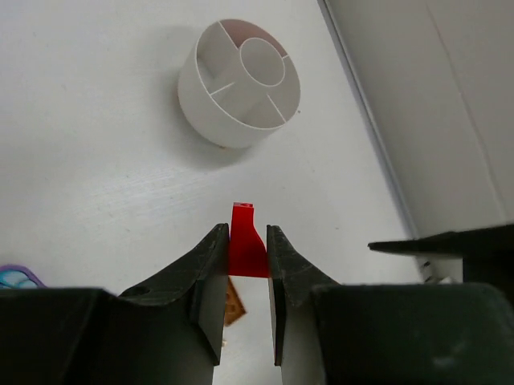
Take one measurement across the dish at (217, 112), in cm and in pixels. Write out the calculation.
Physical span: about 16.4 cm
Edge pixels: (193, 128), (279, 42)
Span in pixels = sqrt((279 - 193)^2 + (128 - 42)^2) = 122 px
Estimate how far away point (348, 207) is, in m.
0.555
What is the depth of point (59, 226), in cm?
32.7
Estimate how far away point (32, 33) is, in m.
0.354
